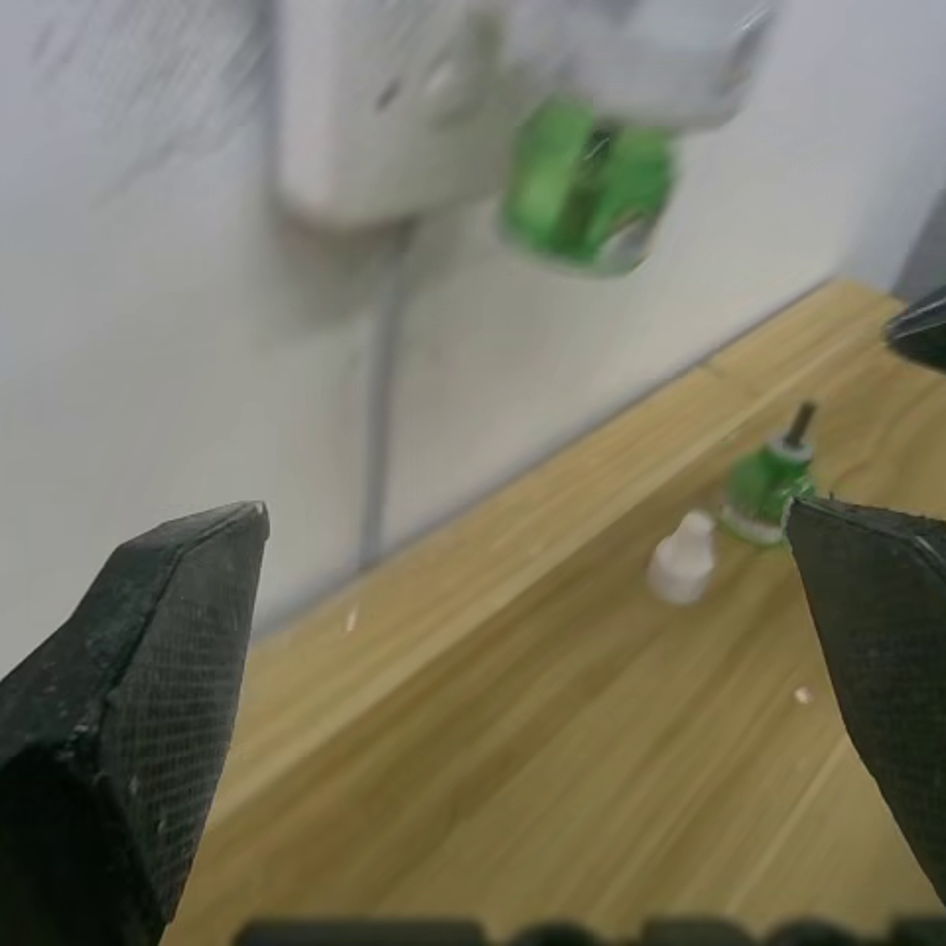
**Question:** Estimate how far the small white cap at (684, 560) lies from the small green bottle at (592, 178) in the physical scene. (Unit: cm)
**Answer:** ~21.2 cm

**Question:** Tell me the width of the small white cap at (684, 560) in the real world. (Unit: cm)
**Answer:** ~2.6 cm

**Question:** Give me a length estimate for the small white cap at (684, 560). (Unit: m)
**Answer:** ~0.044 m

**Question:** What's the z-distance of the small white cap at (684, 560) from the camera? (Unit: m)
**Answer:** ~0.358 m

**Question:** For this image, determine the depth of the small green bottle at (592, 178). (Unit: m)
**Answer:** ~0.192 m

